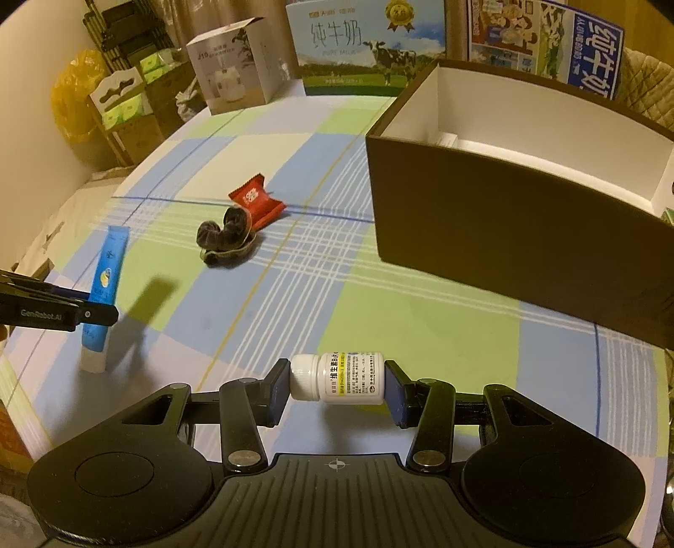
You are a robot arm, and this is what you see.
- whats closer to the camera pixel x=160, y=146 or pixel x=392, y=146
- Pixel x=392, y=146.
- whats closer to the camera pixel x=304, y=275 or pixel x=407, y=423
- Pixel x=407, y=423.
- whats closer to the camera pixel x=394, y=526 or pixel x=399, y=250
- Pixel x=394, y=526.
